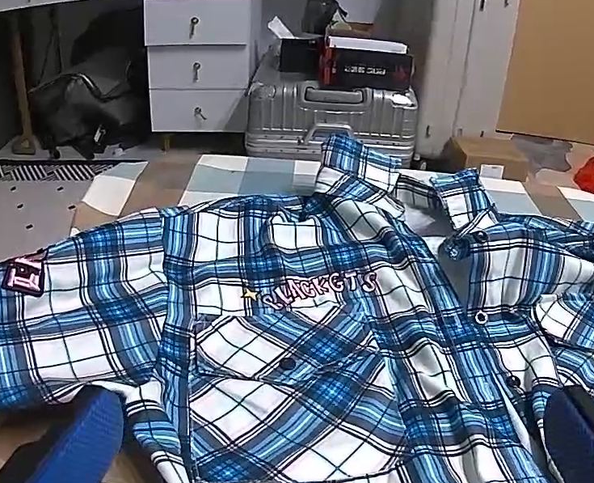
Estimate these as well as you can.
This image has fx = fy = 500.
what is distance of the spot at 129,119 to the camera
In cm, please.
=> 160.9cm
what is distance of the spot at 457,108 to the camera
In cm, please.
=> 144.8cm
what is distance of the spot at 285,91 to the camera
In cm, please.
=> 125.3cm
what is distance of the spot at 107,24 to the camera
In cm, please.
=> 164.3cm
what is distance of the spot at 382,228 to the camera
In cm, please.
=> 44.9cm
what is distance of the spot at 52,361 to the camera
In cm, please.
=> 29.9cm
